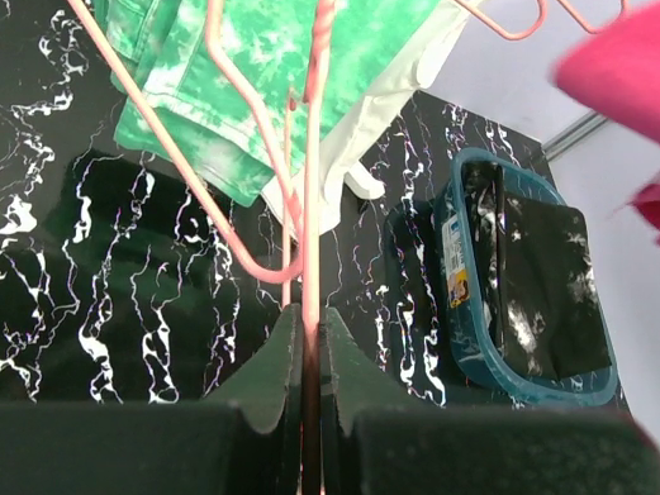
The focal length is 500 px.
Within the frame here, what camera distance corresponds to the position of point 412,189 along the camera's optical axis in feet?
2.474

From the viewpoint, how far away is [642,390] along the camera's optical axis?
0.782 metres

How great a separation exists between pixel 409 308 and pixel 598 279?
45.5 cm

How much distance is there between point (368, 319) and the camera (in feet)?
1.954

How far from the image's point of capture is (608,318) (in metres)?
0.856

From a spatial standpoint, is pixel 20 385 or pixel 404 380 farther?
pixel 404 380

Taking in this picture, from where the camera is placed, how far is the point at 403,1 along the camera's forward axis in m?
0.322

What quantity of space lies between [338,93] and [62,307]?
11.91 inches

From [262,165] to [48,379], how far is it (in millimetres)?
260

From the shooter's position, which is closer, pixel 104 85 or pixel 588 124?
pixel 104 85

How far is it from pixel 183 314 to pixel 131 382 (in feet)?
0.269

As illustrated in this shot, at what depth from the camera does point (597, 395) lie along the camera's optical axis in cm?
62.4

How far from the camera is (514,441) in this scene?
33 millimetres

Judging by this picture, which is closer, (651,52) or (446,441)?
(446,441)

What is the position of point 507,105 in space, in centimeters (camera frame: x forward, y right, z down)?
(94.7, 33.7, -26.9)

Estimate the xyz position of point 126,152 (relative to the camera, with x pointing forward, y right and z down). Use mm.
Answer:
(534, -222, -103)

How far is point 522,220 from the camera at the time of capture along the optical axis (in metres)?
0.737

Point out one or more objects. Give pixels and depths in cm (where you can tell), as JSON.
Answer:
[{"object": "thin pink wire hanger", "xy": [317, 141]}, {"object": "teal oval plastic basket", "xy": [461, 267], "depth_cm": 62.1}]
